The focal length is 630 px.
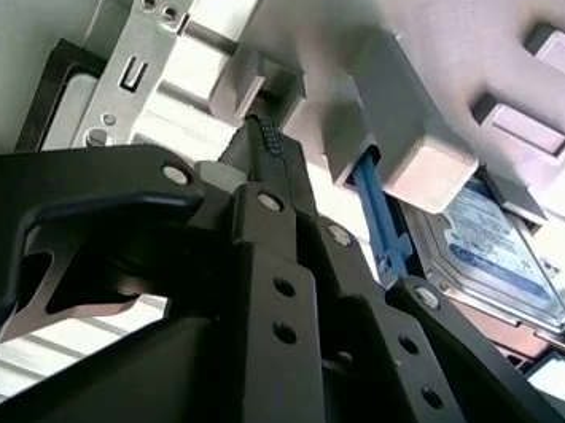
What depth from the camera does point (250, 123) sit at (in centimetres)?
16.0

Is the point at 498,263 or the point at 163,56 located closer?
the point at 163,56

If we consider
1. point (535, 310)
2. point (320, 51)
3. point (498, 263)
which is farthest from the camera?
point (320, 51)

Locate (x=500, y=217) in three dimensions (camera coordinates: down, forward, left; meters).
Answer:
(0.003, 0.363, -0.120)

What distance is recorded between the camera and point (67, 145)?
205mm

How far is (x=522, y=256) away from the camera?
333mm

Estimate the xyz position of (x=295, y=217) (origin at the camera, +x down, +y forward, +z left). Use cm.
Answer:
(0.1, 12.3, -0.2)

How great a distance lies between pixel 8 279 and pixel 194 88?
31.1 centimetres

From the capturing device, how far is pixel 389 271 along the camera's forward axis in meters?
0.282

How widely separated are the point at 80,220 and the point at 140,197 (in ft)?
0.039

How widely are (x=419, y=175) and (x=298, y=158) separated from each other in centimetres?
10.2

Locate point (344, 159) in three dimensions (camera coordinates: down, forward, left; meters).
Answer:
(-0.029, 0.361, -0.034)

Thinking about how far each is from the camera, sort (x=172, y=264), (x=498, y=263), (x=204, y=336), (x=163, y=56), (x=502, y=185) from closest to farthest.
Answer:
(x=204, y=336) → (x=172, y=264) → (x=163, y=56) → (x=498, y=263) → (x=502, y=185)

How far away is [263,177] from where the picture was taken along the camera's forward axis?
0.455ft

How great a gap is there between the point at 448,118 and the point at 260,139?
10.03 inches

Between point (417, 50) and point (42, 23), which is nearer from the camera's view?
point (42, 23)

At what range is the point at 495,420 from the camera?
101mm

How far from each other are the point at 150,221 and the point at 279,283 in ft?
0.081

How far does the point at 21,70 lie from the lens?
0.654 feet

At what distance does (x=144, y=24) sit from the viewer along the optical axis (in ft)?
0.597

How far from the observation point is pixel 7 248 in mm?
78

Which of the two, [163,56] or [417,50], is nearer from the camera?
[163,56]

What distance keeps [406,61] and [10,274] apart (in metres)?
0.273
